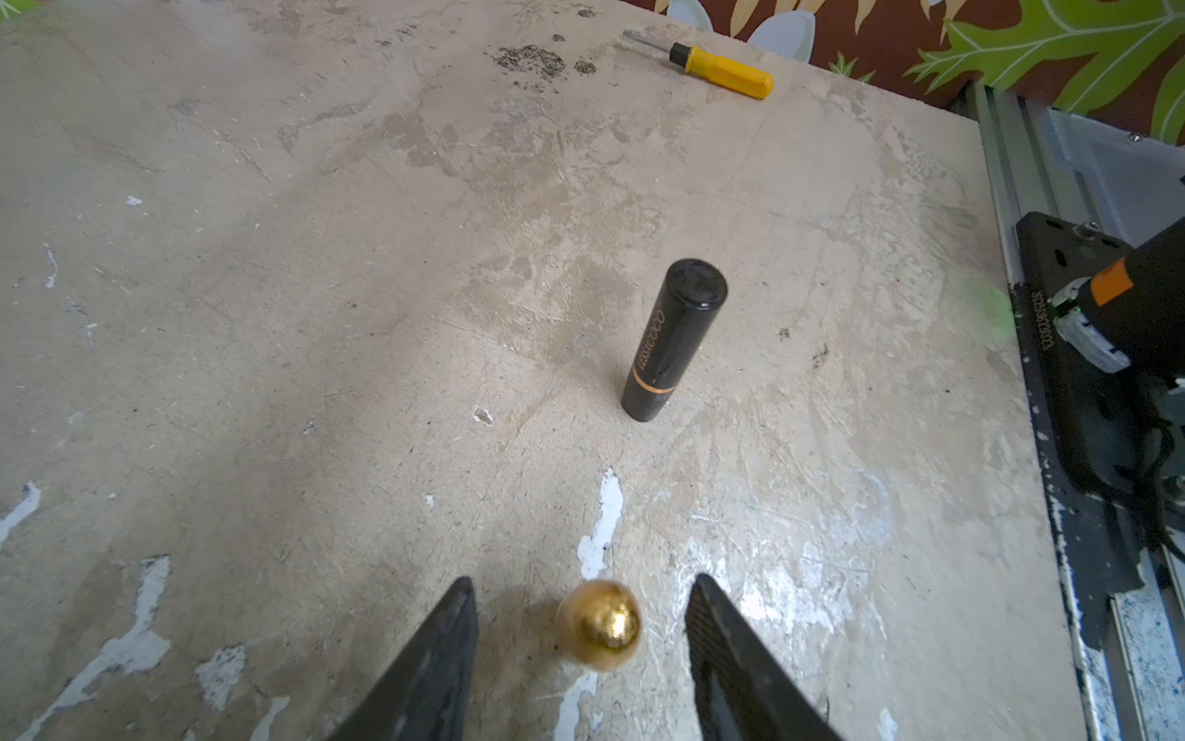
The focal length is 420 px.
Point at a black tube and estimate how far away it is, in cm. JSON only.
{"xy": [693, 294], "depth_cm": 12.7}
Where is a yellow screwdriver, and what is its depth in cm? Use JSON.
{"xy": [734, 75], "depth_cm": 34.4}
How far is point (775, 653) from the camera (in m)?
0.151
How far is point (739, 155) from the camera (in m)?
0.307
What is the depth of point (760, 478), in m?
0.184
